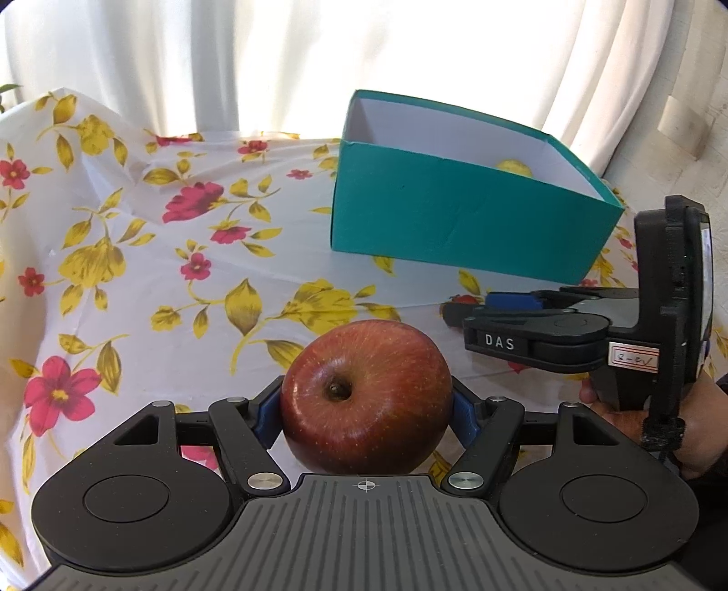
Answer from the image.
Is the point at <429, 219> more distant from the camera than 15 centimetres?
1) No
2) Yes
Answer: 2
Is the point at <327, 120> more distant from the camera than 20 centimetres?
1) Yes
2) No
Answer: 1
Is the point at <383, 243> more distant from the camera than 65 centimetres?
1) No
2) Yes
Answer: 1
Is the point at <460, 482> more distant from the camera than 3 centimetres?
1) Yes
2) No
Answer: 1
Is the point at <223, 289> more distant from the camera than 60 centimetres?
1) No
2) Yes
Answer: 1
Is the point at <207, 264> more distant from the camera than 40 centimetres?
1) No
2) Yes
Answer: 1
